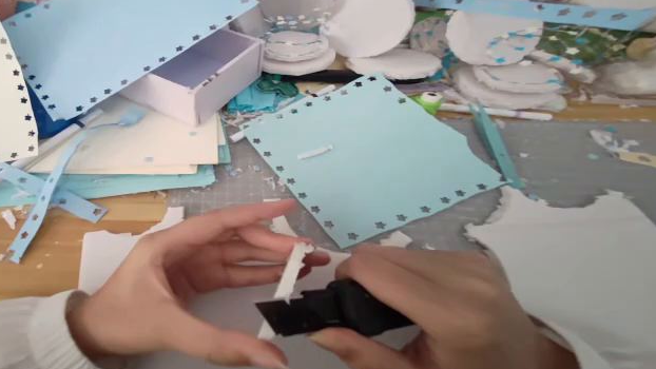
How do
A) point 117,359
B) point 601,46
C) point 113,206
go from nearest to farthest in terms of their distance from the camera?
point 117,359
point 113,206
point 601,46

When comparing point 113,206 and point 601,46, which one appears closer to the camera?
point 113,206

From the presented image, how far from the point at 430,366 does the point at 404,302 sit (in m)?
0.038

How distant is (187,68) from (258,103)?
3.38 inches

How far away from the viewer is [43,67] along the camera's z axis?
8.46 inches

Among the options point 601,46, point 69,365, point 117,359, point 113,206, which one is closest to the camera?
point 69,365

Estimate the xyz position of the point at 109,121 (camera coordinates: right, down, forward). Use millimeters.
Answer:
(-194, -72, 257)

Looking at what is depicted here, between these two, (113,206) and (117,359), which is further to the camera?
(113,206)

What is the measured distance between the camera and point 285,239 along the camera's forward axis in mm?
207

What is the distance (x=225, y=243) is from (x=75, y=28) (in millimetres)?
272

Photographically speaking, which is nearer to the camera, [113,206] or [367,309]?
[367,309]

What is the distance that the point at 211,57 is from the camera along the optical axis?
287 mm

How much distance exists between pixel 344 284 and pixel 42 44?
1.102 ft

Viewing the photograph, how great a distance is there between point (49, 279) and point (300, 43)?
32.7cm

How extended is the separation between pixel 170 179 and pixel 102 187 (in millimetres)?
60

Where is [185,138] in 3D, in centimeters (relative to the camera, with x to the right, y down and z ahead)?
(-12.0, -5.1, 27.0)

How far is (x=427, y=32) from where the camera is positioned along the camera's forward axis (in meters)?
0.366

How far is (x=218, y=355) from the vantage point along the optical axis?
0.493ft

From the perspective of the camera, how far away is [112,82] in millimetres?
221

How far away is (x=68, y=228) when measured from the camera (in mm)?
230

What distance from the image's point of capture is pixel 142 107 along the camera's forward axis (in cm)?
27.2

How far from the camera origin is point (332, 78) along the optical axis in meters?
0.344

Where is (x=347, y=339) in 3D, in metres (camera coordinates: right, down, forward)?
(0.004, 0.081, 0.163)
